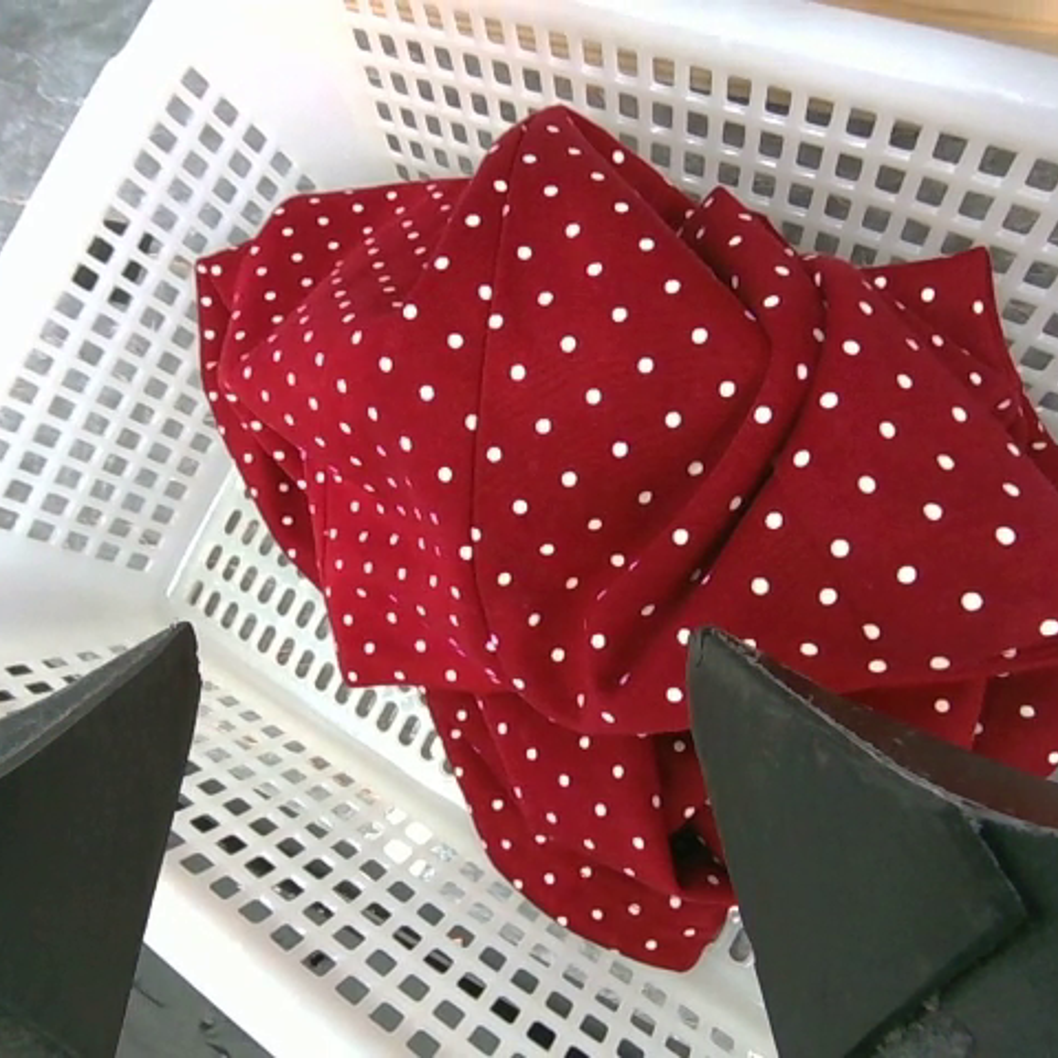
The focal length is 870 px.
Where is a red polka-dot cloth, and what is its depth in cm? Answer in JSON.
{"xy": [547, 408], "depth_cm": 18.1}
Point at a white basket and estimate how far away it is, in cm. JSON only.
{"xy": [62, 512], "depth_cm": 30.0}
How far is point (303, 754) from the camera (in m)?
0.291
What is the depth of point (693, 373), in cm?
17.4
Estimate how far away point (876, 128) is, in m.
0.204
